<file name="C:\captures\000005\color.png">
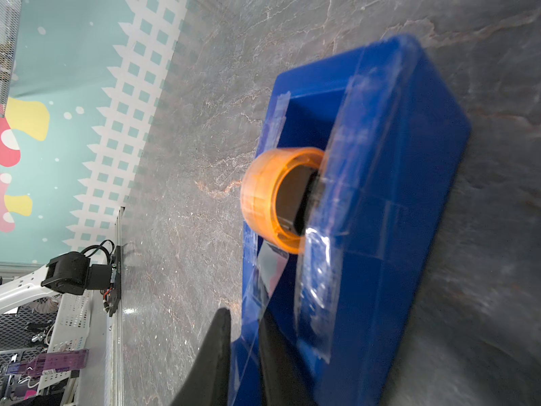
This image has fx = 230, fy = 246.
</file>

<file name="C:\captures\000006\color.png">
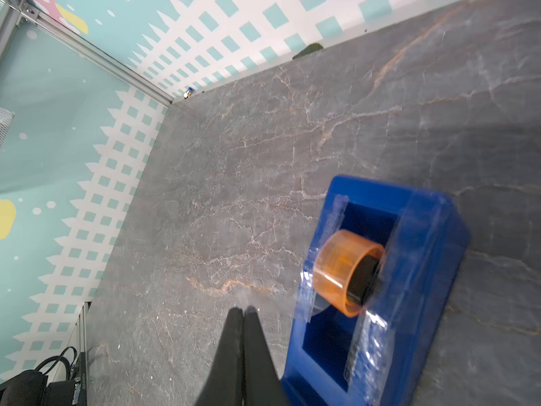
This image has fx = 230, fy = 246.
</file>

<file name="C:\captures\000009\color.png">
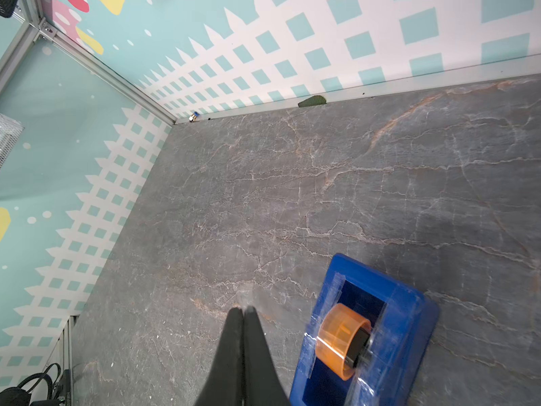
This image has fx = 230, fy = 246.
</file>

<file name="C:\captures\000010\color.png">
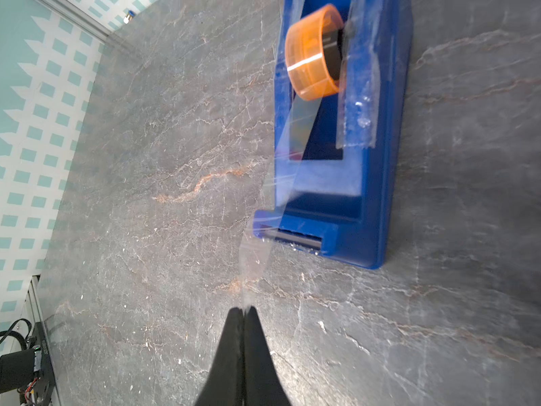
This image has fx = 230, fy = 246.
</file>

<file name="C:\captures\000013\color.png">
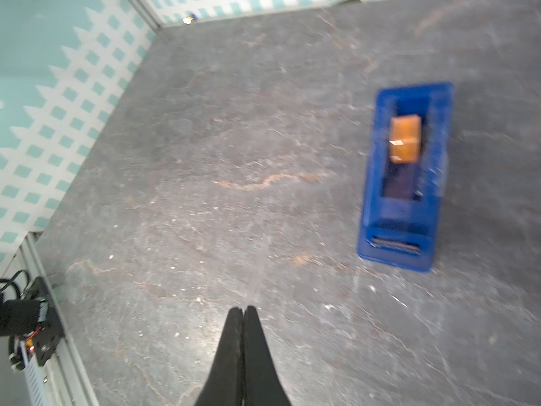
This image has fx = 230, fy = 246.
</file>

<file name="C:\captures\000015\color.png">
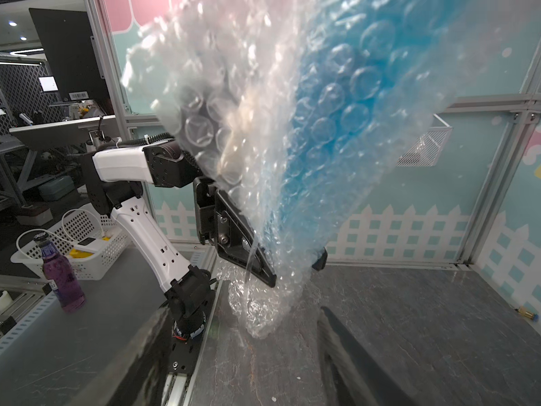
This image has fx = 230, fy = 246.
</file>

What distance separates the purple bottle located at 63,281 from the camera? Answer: ~20.7 in
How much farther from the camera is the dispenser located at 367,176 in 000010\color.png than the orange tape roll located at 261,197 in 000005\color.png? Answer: 1.0 in
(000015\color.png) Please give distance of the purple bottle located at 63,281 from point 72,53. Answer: ~23.8 in
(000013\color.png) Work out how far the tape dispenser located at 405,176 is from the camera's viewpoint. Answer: ~8.6 in
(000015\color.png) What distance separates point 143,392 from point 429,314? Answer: ~27.1 in
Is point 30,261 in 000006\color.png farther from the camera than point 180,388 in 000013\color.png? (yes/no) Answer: yes
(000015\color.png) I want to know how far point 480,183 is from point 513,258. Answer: ~7.5 in
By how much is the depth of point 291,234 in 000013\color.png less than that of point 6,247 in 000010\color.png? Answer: 10.5 in
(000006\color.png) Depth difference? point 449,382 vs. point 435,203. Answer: ~0.9 in
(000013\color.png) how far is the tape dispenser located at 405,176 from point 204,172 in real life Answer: ~11.7 in
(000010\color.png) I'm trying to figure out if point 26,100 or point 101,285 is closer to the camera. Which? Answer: point 101,285
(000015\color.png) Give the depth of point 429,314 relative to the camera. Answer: ~23.3 in
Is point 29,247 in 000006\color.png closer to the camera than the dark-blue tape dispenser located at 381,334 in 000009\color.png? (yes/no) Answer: no
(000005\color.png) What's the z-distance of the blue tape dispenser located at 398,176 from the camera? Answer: ~3.2 in
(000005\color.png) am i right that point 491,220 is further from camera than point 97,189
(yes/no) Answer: no
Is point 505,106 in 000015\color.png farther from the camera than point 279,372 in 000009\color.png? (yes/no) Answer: yes
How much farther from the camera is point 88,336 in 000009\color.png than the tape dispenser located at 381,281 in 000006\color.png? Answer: 17.1 in
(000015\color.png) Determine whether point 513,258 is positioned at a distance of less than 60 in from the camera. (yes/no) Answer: yes
